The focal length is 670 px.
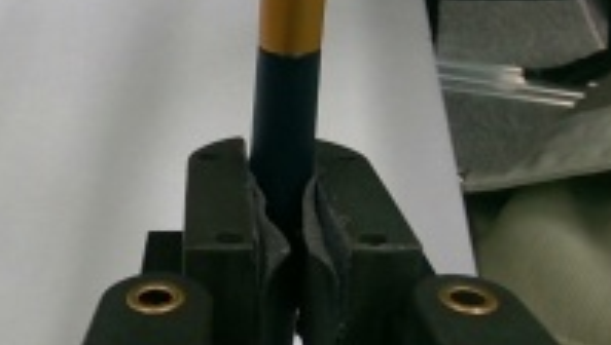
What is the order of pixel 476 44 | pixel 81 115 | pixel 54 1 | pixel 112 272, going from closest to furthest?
pixel 112 272 → pixel 81 115 → pixel 54 1 → pixel 476 44

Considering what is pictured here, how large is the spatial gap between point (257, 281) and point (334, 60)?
0.243 metres

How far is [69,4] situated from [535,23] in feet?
4.590

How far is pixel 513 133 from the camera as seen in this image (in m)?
1.309

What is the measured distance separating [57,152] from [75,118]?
0.020 metres

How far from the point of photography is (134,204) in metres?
0.241

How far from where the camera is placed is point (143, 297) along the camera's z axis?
73 mm

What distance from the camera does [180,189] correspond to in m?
0.251

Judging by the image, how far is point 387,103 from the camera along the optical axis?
11.86 inches

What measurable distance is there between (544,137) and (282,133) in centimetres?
26.0

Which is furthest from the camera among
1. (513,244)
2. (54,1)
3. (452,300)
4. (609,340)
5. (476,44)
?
(476,44)

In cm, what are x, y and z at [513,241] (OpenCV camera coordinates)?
(8.7, 3.0, 29.6)

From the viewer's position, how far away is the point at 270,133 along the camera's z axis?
10.2cm

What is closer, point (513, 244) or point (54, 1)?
point (513, 244)

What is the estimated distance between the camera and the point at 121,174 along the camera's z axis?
25.1 cm

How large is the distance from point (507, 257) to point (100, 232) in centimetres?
17.0

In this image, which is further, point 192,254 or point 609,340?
point 609,340

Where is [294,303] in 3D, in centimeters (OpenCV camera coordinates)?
(-0.2, 2.0, 9.9)

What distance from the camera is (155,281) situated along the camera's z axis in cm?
7.5

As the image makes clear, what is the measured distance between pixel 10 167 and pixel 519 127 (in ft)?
3.921

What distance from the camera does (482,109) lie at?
135.2cm

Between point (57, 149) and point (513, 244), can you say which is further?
point (513, 244)

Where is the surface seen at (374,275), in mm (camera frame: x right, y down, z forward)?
(8, 12, 81)
